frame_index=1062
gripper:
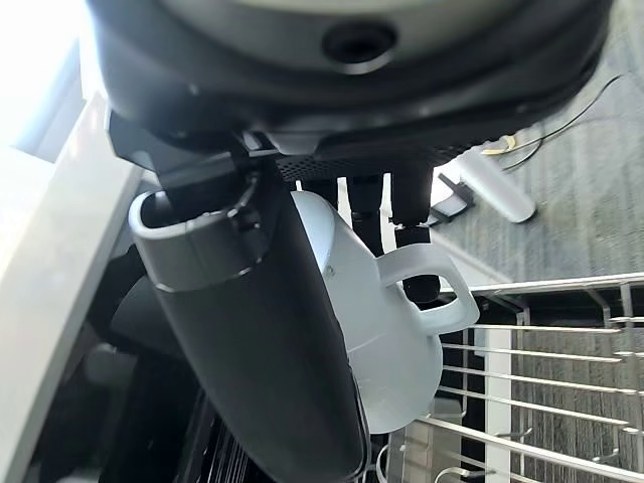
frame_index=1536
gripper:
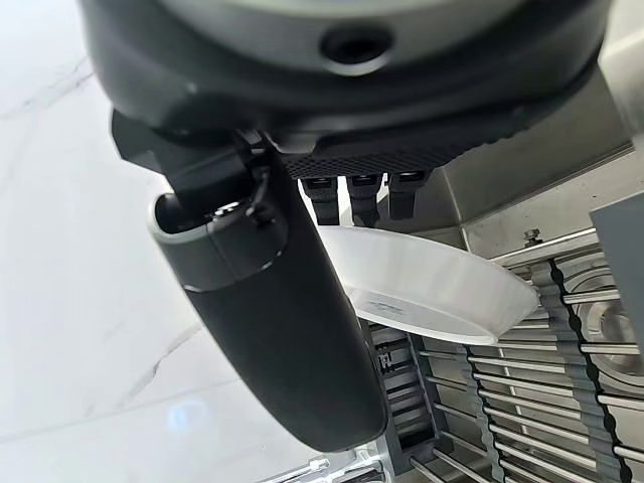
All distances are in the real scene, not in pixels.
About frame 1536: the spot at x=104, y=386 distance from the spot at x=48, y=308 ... 0.14 meters
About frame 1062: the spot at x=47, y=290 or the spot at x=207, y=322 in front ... The spot at x=207, y=322
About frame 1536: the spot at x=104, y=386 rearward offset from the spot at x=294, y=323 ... 0.37 meters
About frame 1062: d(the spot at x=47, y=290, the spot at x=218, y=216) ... 0.21 meters
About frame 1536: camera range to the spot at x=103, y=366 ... 0.45 meters
